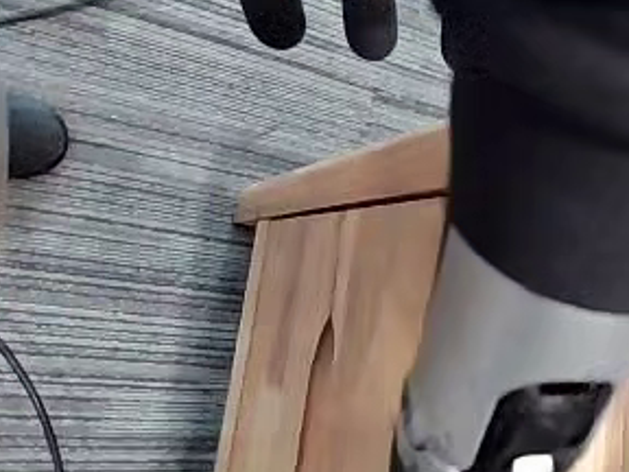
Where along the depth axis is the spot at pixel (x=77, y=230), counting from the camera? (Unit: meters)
0.550 meters

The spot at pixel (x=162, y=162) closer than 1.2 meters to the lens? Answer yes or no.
yes

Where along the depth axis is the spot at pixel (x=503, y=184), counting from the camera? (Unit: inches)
2.4 inches

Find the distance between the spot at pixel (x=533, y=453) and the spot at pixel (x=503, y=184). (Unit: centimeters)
3.8 centimeters

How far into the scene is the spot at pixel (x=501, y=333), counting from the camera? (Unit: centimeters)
7.1 centimeters

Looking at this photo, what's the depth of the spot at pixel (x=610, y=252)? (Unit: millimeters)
59 millimeters

